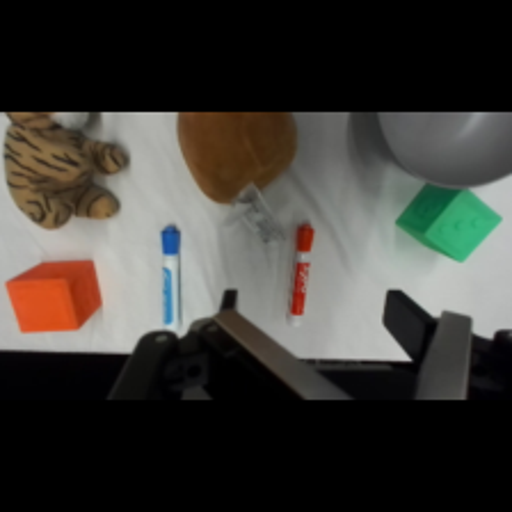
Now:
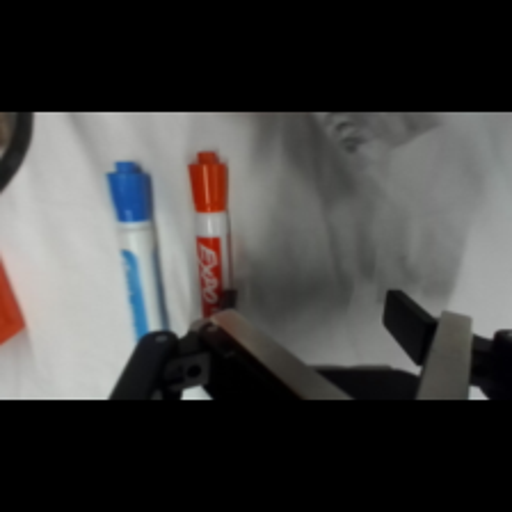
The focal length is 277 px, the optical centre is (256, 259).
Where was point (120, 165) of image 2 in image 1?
[166, 227]
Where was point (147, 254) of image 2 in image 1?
[175, 270]
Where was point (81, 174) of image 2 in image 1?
[145, 229]
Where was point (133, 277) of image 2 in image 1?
[167, 281]
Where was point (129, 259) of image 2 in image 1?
[166, 271]
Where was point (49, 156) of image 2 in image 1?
[130, 220]
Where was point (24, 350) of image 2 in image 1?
[98, 318]
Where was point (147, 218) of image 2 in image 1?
[177, 252]
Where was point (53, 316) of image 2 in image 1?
[119, 299]
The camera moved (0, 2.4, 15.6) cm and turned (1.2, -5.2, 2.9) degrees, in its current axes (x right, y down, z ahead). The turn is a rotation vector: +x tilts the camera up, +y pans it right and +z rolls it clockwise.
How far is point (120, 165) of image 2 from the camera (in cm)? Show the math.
Same point in image 1: (166, 227)
Lens distortion: small
Corrected for the turn = (166, 227) rotated by (-1.2, 5.2, -2.9) degrees = (192, 237)
Parallax in x = 192 - 120 = 72 px
Pixels from centre = 192 - 256 = -64 px
Depth = (focal length · move right - pixels from centre · move ahead) / parallax = (277 · 0 - (-64) · 15.6) / 72 = (0 - (-998.4)) / 72 = 998.4 / 72 = 13.9 cm
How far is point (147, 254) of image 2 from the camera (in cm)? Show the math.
Same point in image 1: (175, 270)
Lens distortion: small
Corrected for the turn = (175, 270) rotated by (-1.2, 5.2, -2.9) degrees = (202, 279)
Parallax in x = 202 - 147 = 55 px
Pixels from centre = 202 - 256 = -54 px
Depth = (focal length · move right - pixels from centre · move ahead) / parallax = (277 · 0 - (-54) · 15.6) / 55 = (0 - (-842.4)) / 55 = 842.4 / 55 = 15.3 cm
